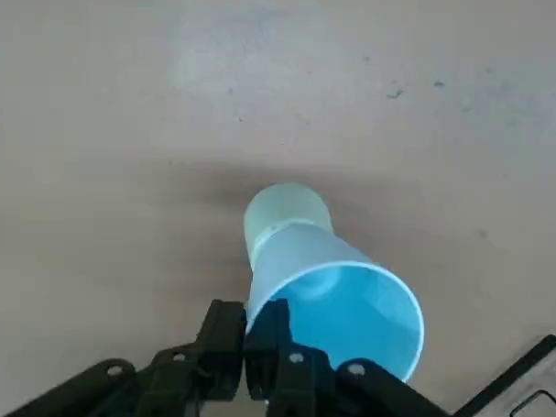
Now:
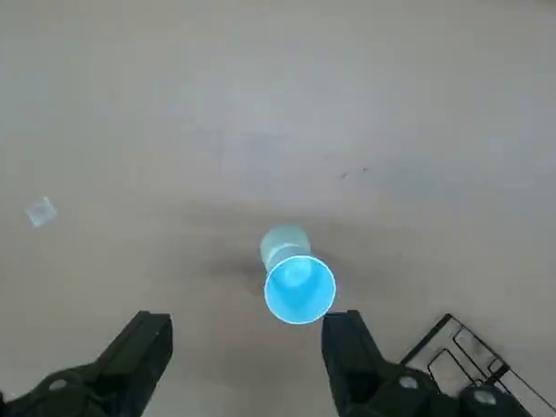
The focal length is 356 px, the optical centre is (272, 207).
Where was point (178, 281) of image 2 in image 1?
[99, 283]
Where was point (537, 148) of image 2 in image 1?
out of view
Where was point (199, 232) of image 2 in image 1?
[131, 197]
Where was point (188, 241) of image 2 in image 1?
[112, 213]
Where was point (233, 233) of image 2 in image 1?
[192, 199]
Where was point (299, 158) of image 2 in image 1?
[314, 60]
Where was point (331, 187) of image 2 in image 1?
[371, 117]
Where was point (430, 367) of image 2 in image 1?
[513, 415]
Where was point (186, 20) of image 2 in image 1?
out of view
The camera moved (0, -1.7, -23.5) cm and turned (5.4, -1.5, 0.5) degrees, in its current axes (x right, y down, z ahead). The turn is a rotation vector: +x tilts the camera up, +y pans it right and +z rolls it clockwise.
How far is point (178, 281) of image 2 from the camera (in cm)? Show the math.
In image 1: (99, 283)
Lens distortion: small
Corrected for the turn = (99, 283) rotated by (-5.4, 1.5, -0.5) degrees = (107, 319)
Parallax in x = 107 - 178 = -71 px
Pixels from centre = 107 - 272 = -165 px
Depth = (focal length · move right - pixels from centre · move ahead) / parallax = (356 · 0 - (-165) · (-23.5)) / (-71) = (0 - 3877.5) / (-71) = -3877.5 / (-71) = 54.6 cm
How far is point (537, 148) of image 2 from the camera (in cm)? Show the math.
In image 1: out of view, so can't triangulate
Depth by eye ≈ 51.5 cm
